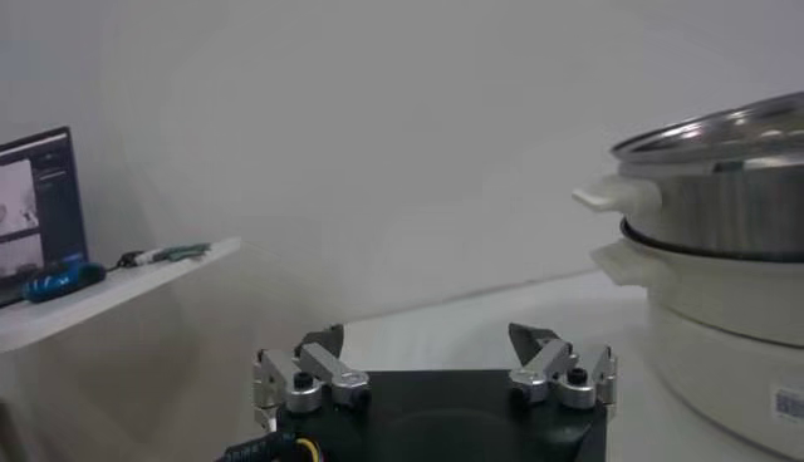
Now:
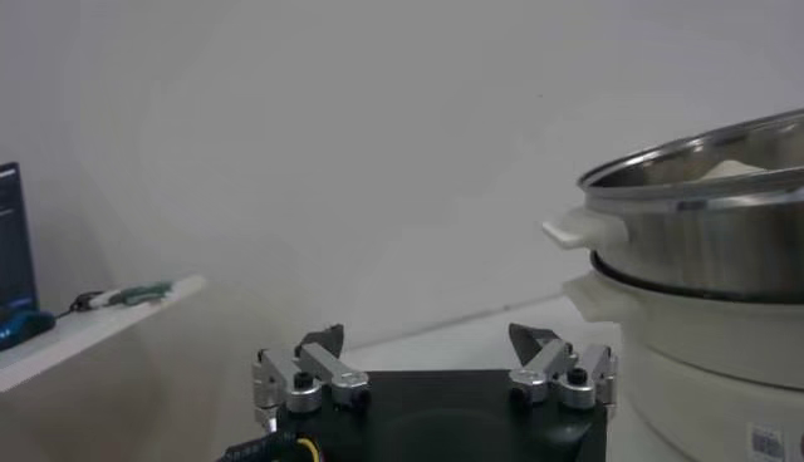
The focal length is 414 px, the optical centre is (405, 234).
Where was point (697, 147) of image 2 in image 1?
[739, 119]
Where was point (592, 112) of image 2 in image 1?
[629, 86]
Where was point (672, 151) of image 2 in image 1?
[712, 123]
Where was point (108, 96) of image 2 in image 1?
[151, 63]
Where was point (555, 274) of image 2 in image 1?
[582, 250]
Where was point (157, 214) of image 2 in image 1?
[195, 179]
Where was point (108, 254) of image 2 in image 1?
[150, 217]
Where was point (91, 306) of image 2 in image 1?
[136, 263]
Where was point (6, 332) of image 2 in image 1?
[65, 279]
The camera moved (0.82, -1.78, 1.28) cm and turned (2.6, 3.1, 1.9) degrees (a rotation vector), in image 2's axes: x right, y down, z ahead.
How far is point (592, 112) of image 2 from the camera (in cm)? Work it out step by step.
In image 1: (629, 86)
Lens distortion: small
With the camera's turn undone = (629, 86) rotated by (-2.6, -3.1, -1.9) degrees = (593, 104)
Parallax in y = 104 - 112 = -8 px, too small to triangulate
Depth ≈ 63.9 cm
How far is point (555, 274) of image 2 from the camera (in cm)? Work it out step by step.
In image 1: (582, 250)
Lens distortion: small
With the camera's turn undone = (582, 250) rotated by (-2.6, -3.1, -1.9) degrees = (557, 263)
Parallax in y = 263 - 274 = -11 px
Pixels from centre = 263 - 234 = 29 px
Depth = (focal length × move down - pixels from centre × move ahead) / parallax = (414 × (-1.78) - 29 × 1.28) / (-11) = (-736.92 - 37.12) / (-11) = -774.04 / (-11) = 70.4 cm
